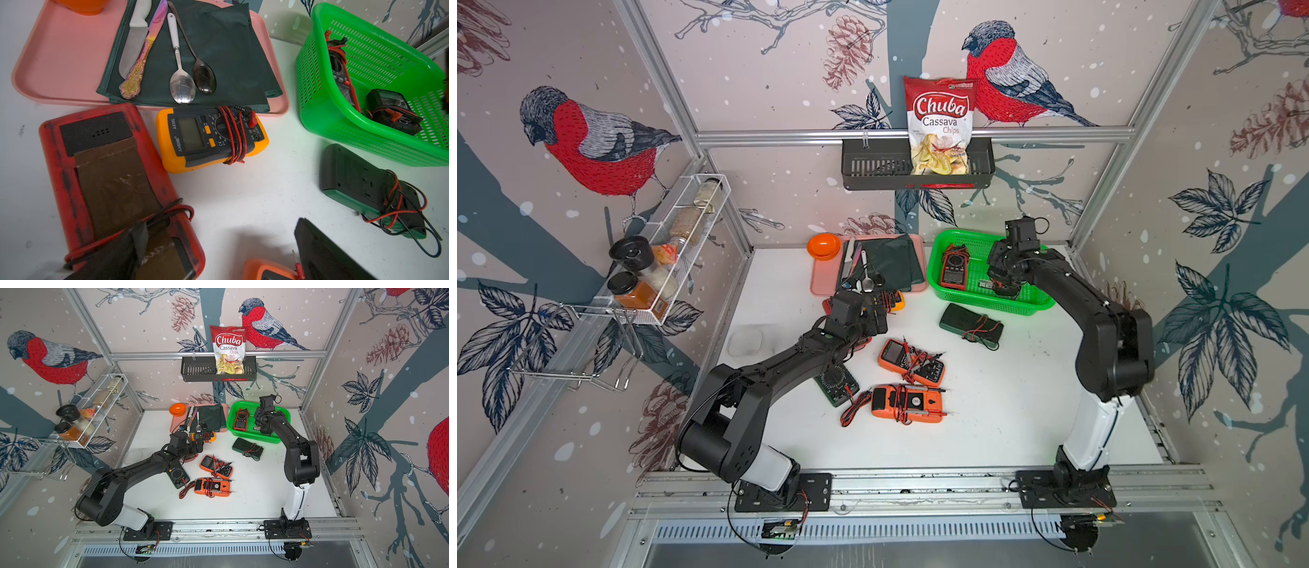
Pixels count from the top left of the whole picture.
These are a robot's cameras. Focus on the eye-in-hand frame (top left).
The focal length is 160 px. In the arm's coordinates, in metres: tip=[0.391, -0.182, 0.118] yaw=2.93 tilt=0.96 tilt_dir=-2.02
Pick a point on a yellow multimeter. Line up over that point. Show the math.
Yellow multimeter: pixel (211, 138)
Spot straight below the gripper: (194, 222)
Gap right in the image ~ 0.006 m
Gap up in the image ~ 0.083 m
Image right, in the arm's axes = (cos(yaw), sin(yaw)) = (cos(2.93), sin(2.93)) = (-0.978, 0.210)
Image up, in the arm's axes = (-sin(yaw), cos(yaw)) = (-0.210, -0.978)
Move = gap right * image right + gap up * image up = 0.006 * (-0.978, 0.210) + 0.083 * (-0.210, -0.978) = (-0.023, -0.080) m
Goal = tip + move = (0.391, -0.182) + (-0.023, -0.080) = (0.368, -0.262) m
Length of the move = sqrt((-0.023)**2 + (-0.080)**2) = 0.083 m
Lined up before the move (within 0.02 m)? 0.083 >= 0.02, so no
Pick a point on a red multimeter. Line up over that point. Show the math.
Red multimeter: pixel (113, 178)
Spot straight below the gripper: (194, 222)
Gap right in the image ~ -0.082 m
Gap up in the image ~ 0.035 m
Image right, in the arm's axes = (cos(yaw), sin(yaw)) = (cos(2.93), sin(2.93)) = (-0.978, 0.210)
Image up, in the arm's axes = (-sin(yaw), cos(yaw)) = (-0.210, -0.978)
Move = gap right * image right + gap up * image up = -0.082 * (-0.978, 0.210) + 0.035 * (-0.210, -0.978) = (0.073, -0.051) m
Goal = tip + move = (0.391, -0.182) + (0.073, -0.051) = (0.464, -0.233) m
Length of the move = sqrt(0.073**2 + (-0.051)**2) = 0.089 m
Lined up before the move (within 0.02 m)? 0.089 >= 0.02, so no
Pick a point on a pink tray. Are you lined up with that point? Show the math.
Pink tray: pixel (61, 72)
Spot straight below the gripper: (194, 222)
Gap right in the image ~ -0.183 m
Gap up in the image ~ 0.163 m
Image right, in the arm's axes = (cos(yaw), sin(yaw)) = (cos(2.93), sin(2.93)) = (-0.978, 0.210)
Image up, in the arm's axes = (-sin(yaw), cos(yaw)) = (-0.210, -0.978)
Move = gap right * image right + gap up * image up = -0.183 * (-0.978, 0.210) + 0.163 * (-0.210, -0.978) = (0.145, -0.198) m
Goal = tip + move = (0.391, -0.182) + (0.145, -0.198) = (0.536, -0.380) m
Length of the move = sqrt(0.145**2 + (-0.198)**2) = 0.245 m
Lined up (within 0.02 m)? 0.245 >= 0.02, so no
